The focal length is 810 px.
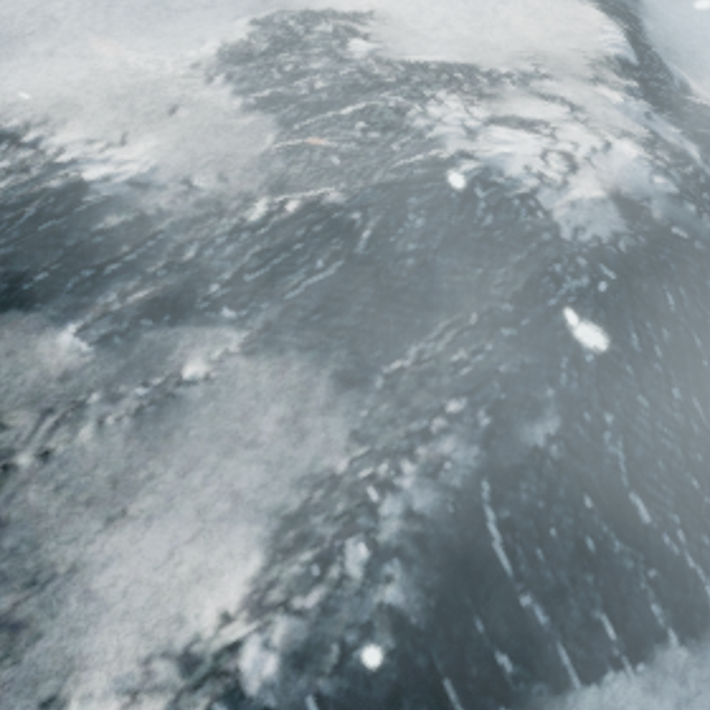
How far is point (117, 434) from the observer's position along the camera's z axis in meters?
2.76

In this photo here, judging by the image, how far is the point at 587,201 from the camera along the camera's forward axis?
306 centimetres

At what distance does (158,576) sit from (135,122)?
1988 millimetres

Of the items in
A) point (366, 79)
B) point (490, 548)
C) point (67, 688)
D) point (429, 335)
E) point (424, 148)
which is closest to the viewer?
point (67, 688)

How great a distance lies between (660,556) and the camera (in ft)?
8.40

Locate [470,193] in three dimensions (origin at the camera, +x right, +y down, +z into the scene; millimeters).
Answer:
(447, -612, 2994)

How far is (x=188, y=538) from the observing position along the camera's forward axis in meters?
2.55

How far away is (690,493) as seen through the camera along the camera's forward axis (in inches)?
105

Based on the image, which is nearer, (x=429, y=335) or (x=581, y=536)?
(x=581, y=536)

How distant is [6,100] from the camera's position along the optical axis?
145 inches

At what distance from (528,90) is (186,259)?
1.74m

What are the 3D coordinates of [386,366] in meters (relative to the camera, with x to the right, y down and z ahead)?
(0.12, 0.03, 2.77)

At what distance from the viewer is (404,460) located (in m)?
2.61

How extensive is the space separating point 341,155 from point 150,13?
1.65m

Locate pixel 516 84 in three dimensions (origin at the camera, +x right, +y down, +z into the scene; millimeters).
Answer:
(766, -1274, 3664)

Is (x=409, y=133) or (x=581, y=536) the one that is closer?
(x=581, y=536)

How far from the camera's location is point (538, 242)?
114 inches

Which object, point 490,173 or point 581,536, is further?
point 490,173

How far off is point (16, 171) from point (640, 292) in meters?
2.48

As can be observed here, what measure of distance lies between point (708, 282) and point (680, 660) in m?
1.39

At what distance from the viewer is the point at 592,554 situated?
2.53m

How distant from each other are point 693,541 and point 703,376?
0.61m

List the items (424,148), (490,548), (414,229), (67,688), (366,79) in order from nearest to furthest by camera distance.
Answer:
(67,688)
(490,548)
(414,229)
(424,148)
(366,79)
